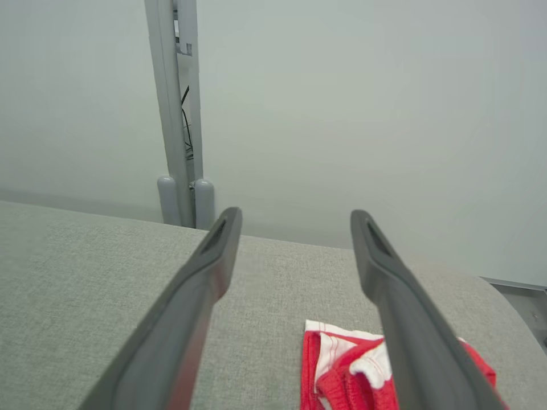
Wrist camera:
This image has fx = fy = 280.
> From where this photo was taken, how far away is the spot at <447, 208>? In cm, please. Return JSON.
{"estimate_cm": 57.7}
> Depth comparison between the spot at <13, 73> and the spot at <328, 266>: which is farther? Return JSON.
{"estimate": "spot at <13, 73>"}
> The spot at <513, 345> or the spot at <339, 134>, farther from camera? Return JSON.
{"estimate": "spot at <339, 134>"}
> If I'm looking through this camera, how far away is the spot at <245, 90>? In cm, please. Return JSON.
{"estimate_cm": 47.7}
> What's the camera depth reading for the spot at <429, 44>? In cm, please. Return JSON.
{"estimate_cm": 39.6}
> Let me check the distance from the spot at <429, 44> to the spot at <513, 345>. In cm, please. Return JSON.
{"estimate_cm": 41.5}
